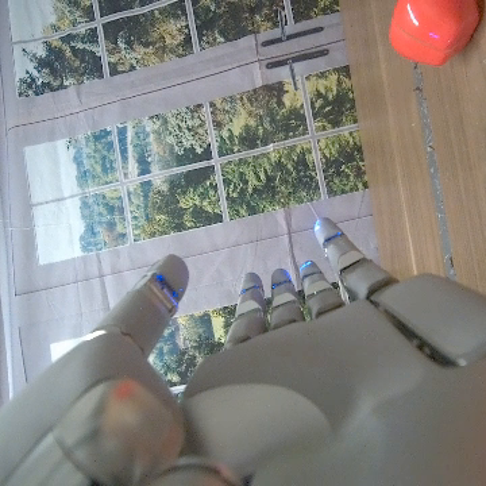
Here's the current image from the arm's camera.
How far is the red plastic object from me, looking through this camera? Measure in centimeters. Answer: approximately 22.0cm
